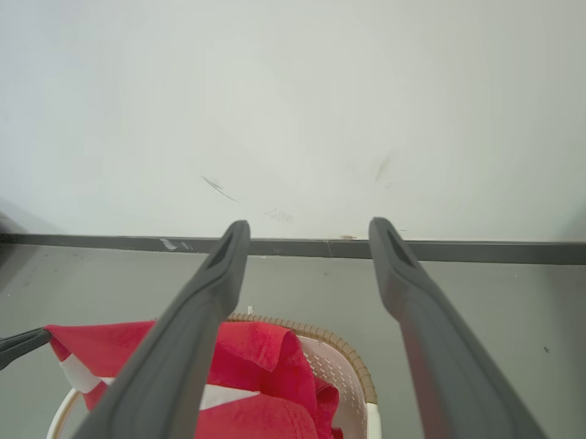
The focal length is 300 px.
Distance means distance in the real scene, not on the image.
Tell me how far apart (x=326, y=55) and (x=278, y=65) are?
2.05 inches

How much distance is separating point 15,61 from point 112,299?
1.451 ft

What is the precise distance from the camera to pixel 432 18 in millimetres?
245

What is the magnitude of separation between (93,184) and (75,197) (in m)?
0.09

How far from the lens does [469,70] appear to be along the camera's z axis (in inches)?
10.54

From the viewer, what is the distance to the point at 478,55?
0.26m

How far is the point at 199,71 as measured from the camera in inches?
13.16

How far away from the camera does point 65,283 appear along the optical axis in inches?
27.02

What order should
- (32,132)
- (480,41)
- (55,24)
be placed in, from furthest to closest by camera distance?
(32,132), (55,24), (480,41)

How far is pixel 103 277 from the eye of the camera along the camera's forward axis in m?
0.67

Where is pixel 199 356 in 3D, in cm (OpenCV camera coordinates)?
(-2.1, 3.1, 6.7)

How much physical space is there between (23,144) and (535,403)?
85.1 cm

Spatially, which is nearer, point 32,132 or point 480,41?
point 480,41

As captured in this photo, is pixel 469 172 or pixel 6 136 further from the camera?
pixel 6 136

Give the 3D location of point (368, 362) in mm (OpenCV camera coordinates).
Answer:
(103, 193, 405)

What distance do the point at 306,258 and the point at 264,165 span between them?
21.0cm

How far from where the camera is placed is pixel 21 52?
0.37 metres

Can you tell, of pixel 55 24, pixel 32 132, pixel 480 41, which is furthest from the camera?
pixel 32 132

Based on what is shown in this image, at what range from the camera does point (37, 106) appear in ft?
1.44

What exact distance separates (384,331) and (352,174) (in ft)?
0.75

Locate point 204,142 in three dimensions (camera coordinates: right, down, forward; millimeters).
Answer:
(-122, -107, 415)

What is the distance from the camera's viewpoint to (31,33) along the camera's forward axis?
0.35m
